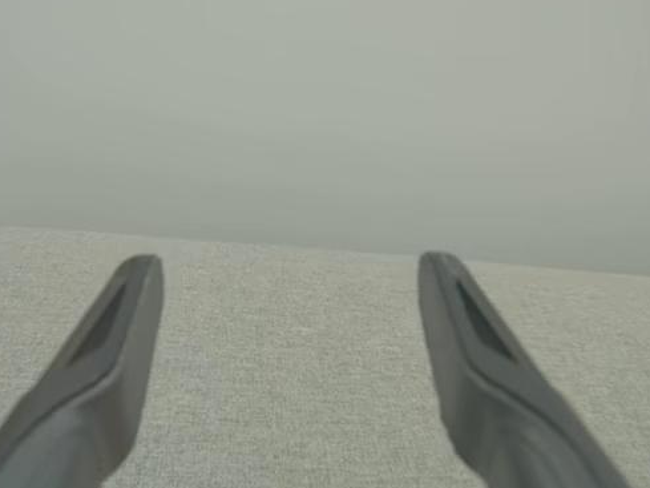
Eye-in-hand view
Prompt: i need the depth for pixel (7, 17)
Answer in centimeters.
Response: ~61.2 cm

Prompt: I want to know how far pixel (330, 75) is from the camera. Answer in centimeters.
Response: ~66.2 cm

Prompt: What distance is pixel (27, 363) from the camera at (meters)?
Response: ~0.325 m

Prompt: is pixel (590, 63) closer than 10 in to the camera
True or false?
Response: False

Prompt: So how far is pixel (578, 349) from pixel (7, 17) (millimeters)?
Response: ~589 mm

